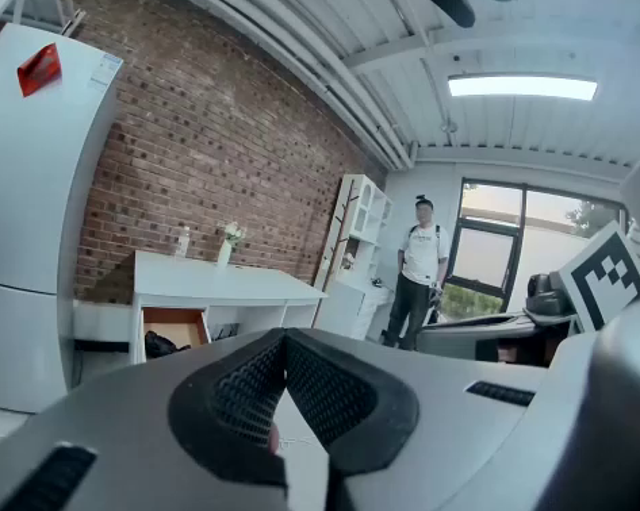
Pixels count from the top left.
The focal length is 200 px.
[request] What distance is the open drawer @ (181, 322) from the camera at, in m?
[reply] Roughly 0.84 metres from the viewpoint.
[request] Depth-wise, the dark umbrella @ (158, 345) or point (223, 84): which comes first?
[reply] Closer: the dark umbrella @ (158, 345)
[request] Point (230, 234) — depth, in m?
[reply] Depth: 1.25 metres.
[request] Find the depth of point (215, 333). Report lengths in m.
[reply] It's roughly 1.43 metres from the lens.
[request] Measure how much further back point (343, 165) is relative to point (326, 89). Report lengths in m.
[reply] Point (343, 165) is 0.71 metres farther back.
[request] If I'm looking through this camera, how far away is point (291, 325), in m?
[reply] The depth is 1.35 metres.
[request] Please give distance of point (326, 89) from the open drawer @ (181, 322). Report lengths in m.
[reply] Straight line: 2.16 metres.
